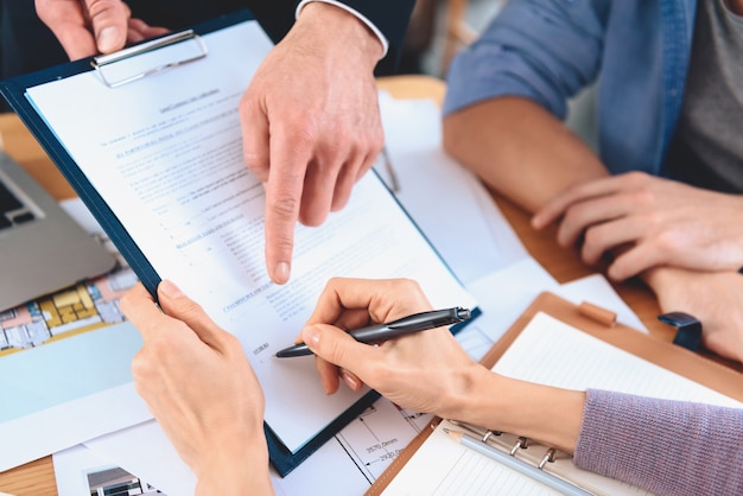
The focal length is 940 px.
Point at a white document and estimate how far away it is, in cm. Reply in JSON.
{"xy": [224, 210], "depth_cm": 61.0}
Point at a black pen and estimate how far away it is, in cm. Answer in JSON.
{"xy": [393, 328], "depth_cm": 55.0}
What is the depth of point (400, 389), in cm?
55.3
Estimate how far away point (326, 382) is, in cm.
57.6
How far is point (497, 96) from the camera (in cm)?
83.5
